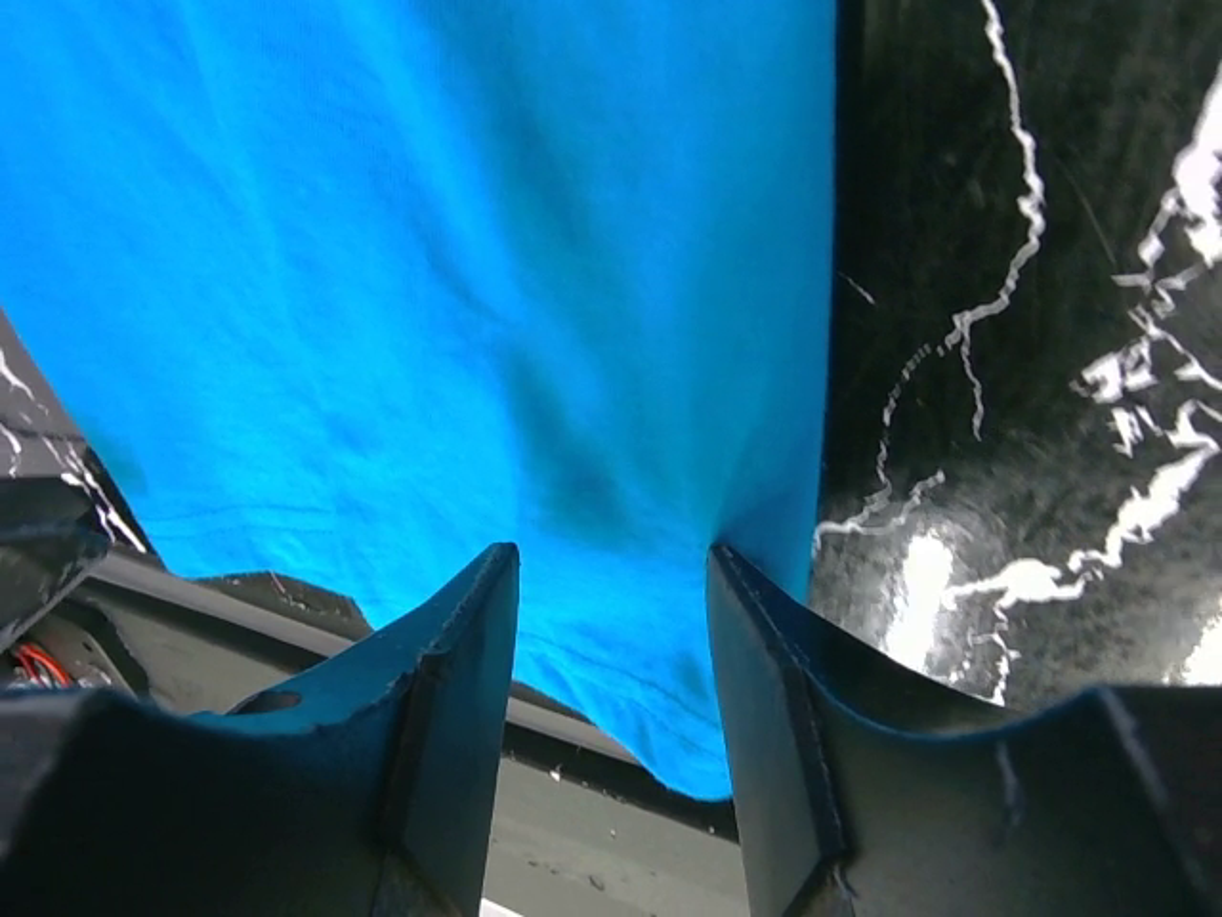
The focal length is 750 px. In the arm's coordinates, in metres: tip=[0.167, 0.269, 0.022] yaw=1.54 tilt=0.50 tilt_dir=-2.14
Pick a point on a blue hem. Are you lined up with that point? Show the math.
Blue hem: pixel (245, 541)
Where the gripper would land: (619, 550)
Error right in the picture: about -0.112 m
Error up in the picture: about -0.034 m
Picture right, in the arm's axes = (cos(yaw), sin(yaw)) = (cos(1.54), sin(1.54)) = (0.031, 1.000)
Picture up, in the arm's axes = (-sin(yaw), cos(yaw)) = (-1.000, 0.031)
Move = error right * picture right + error up * picture up = -0.112 * (0.031, 1.000) + (-0.034) * (-1.000, 0.031) = (0.031, -0.113) m
Target = tip + move = (0.167, 0.269) + (0.031, -0.113) = (0.198, 0.156) m
Length of the move = sqrt(0.031^2 + (-0.113)^2) = 0.117 m
Lined up (within 0.02 m)? 0.117 >= 0.02, so no
